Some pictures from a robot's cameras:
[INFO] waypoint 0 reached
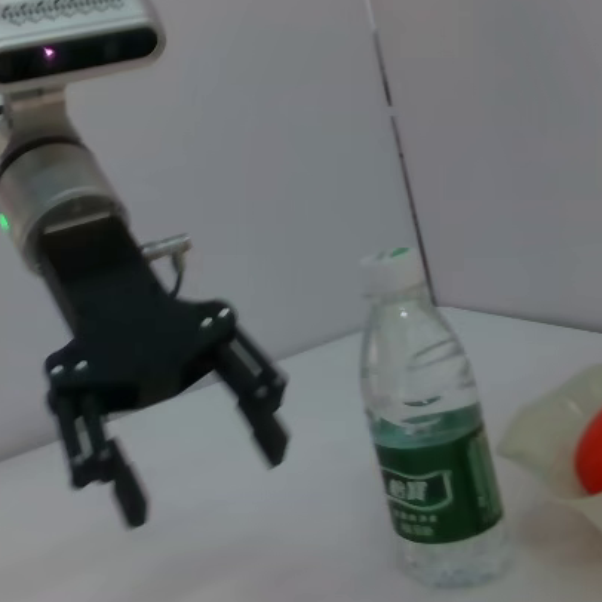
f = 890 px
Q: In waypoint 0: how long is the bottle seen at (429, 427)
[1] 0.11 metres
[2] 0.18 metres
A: [2]
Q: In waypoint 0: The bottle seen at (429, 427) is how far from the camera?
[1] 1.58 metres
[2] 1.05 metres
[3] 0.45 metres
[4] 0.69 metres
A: [3]
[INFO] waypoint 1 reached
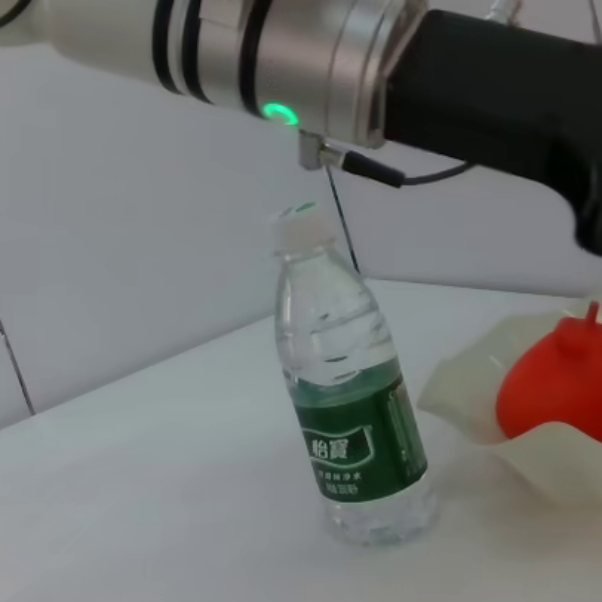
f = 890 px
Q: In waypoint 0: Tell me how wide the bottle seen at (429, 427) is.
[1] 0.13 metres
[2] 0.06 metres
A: [2]
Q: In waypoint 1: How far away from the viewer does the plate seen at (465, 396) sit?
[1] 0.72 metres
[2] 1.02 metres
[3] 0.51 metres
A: [3]
